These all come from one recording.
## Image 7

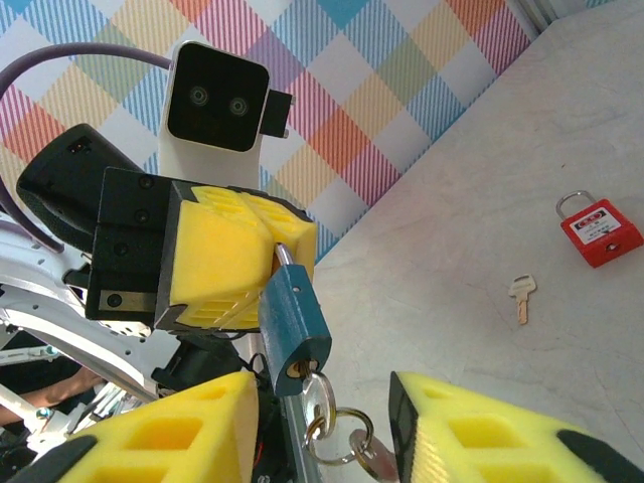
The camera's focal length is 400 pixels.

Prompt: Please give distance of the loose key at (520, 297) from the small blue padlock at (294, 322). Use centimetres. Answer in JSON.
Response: {"result_cm": 31.0}

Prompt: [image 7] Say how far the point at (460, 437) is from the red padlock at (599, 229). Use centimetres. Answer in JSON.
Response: {"result_cm": 30.6}

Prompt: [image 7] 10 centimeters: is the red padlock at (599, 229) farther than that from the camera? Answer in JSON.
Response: {"result": true}

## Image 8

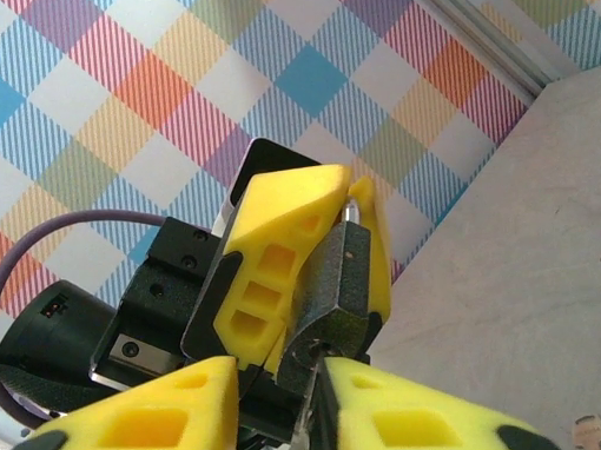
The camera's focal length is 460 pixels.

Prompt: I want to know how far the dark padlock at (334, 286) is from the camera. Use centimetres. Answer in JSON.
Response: {"result_cm": 10.1}

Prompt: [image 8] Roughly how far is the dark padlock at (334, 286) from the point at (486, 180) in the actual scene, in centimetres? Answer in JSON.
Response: {"result_cm": 65.7}

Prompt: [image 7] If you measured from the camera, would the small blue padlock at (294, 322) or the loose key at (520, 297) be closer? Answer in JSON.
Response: {"result": "small blue padlock"}

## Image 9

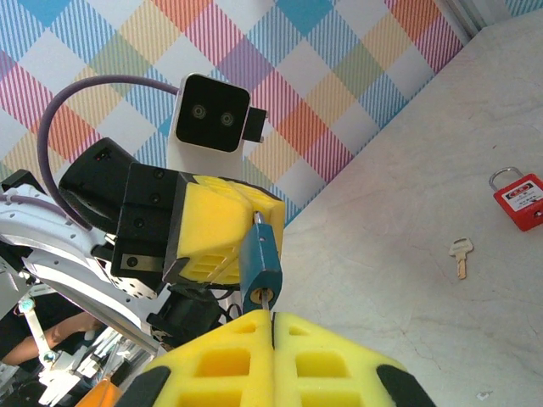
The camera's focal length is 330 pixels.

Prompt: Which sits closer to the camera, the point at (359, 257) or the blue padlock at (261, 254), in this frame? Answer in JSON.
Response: {"result": "blue padlock at (261, 254)"}

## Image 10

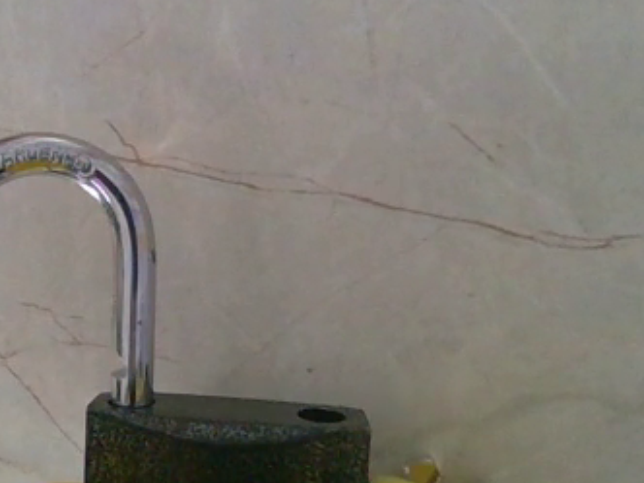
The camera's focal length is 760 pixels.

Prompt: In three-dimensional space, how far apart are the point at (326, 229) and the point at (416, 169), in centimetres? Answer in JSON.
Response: {"result_cm": 1.4}

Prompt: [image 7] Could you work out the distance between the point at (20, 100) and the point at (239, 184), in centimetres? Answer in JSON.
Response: {"result_cm": 62.5}

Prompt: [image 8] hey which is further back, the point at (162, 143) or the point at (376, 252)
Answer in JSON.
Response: {"result": "point at (162, 143)"}

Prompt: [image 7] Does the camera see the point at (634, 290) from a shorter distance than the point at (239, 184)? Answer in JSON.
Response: {"result": false}

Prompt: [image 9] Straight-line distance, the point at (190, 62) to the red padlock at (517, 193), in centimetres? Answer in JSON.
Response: {"result_cm": 59.7}

